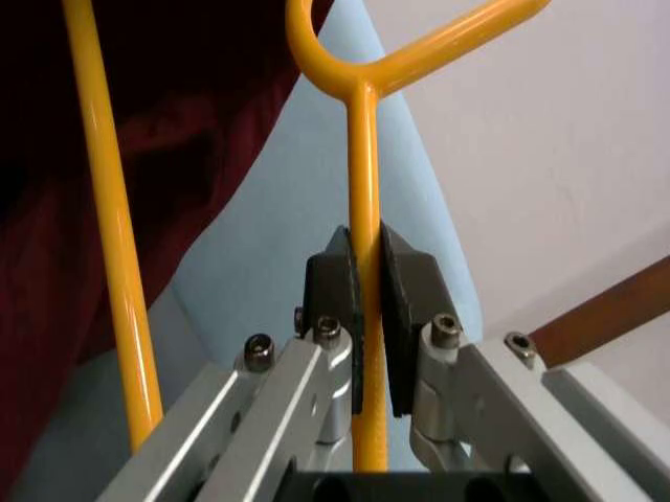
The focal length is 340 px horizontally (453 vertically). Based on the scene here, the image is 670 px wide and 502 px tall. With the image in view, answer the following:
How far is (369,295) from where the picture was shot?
124mm

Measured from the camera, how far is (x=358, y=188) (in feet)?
0.432

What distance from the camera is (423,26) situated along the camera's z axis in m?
0.567

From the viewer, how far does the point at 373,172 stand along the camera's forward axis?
0.132 m

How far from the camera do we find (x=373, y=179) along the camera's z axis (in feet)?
0.432

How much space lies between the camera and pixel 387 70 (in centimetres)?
13.5

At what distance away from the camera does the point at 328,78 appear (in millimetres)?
137
